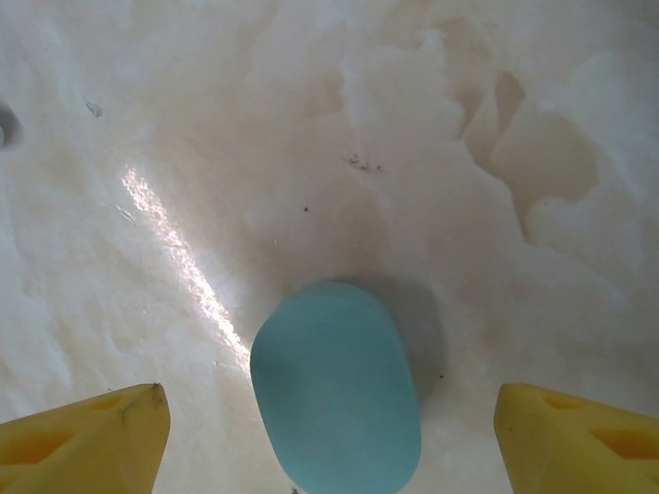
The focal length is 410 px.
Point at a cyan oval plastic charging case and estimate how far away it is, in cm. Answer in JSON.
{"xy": [333, 383], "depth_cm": 9.9}
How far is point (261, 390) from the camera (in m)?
0.10
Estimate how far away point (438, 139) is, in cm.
11.1
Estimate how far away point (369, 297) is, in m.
0.11
